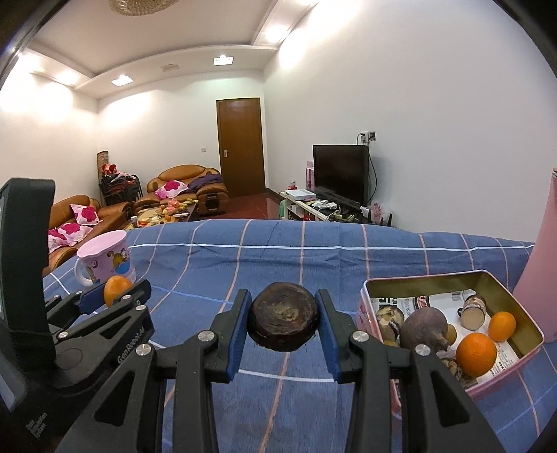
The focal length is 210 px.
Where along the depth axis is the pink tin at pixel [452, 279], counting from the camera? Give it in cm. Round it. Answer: Around 20 cm.
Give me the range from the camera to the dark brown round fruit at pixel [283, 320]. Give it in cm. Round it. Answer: The depth is 10 cm.
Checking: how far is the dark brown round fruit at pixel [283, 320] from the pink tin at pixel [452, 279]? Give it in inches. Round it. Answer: Around 10 in.
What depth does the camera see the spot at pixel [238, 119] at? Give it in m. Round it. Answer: Around 3.76 m.
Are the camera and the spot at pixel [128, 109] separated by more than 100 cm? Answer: yes
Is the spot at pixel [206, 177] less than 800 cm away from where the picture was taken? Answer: yes
